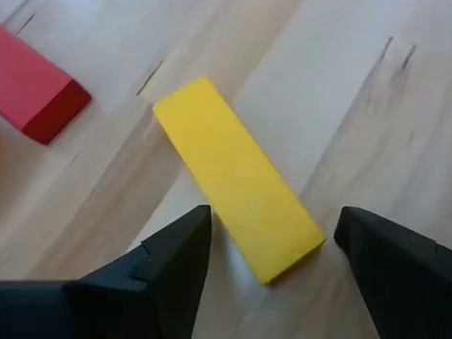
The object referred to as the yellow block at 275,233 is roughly 2.6 in long.
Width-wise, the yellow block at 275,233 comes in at 0.9 in.
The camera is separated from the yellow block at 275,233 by 3.6 in.
